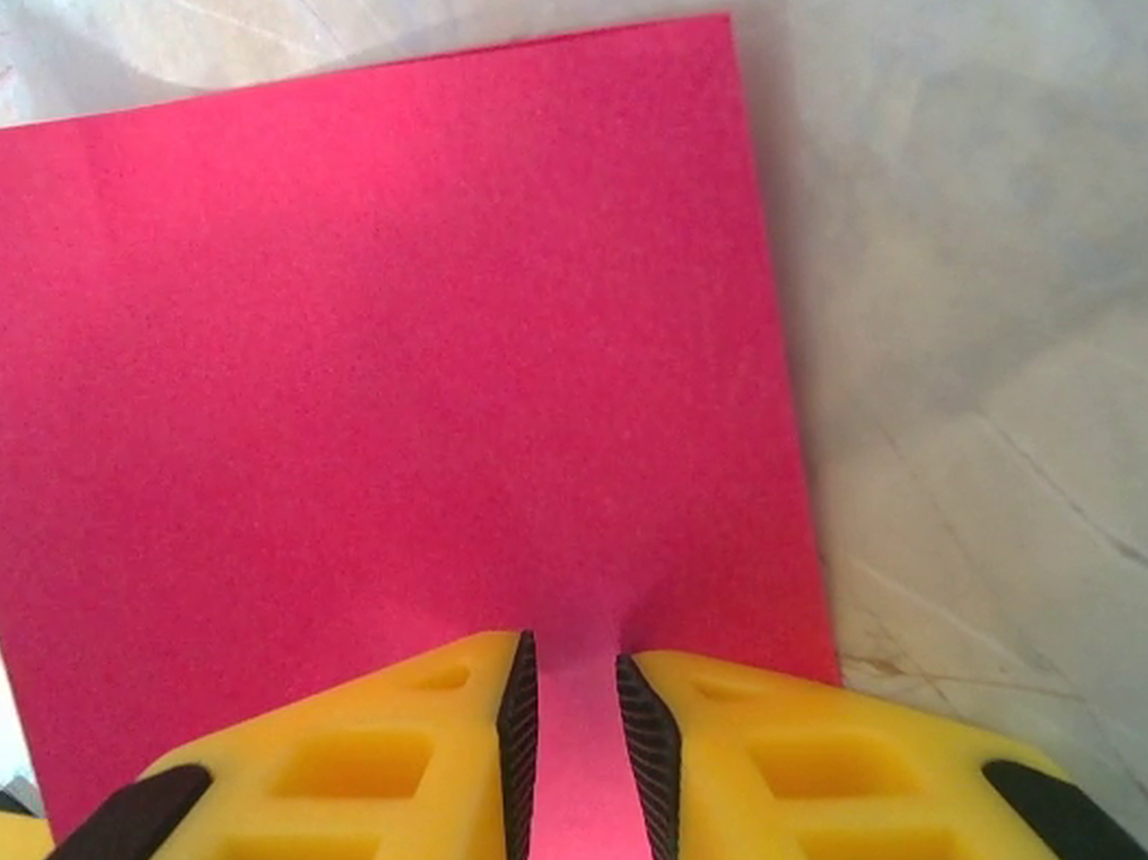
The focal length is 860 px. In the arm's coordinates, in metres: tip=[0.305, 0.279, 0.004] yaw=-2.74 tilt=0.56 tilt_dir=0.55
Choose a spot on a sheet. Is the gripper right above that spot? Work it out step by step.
Sheet: at (330, 371)
Spot straight below the gripper: (593, 674)
Error right in the picture ≈ -0.027 m
Error up in the picture ≈ 0.033 m
Picture right, in the arm's axes = (cos(yaw), sin(yaw)) = (cos(-2.74), sin(-2.74)) = (-0.920, -0.391)
Picture up, in the arm's axes = (-sin(yaw), cos(yaw)) = (0.391, -0.920)
Move = error right × picture right + error up × picture up = -0.027 × (-0.920, -0.391) + 0.033 × (0.391, -0.920) = (0.038, -0.020) m
Target = tip + move = (0.305, 0.279) + (0.038, -0.020) = (0.343, 0.259) m
Distance to move = √(0.038² + (-0.020)²) = 0.043 m
Lined up (within 0.02 m)? 0.043 ≥ 0.02, so no
